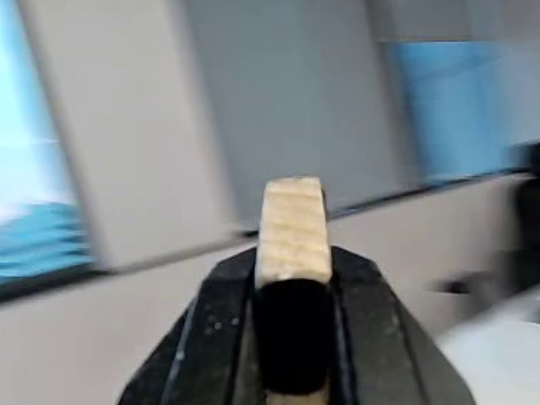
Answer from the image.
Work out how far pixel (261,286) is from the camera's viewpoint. 7.3 cm.
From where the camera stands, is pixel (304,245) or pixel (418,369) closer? Pixel (418,369).
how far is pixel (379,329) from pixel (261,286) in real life 2.1 cm.
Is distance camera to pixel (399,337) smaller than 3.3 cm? Nope.
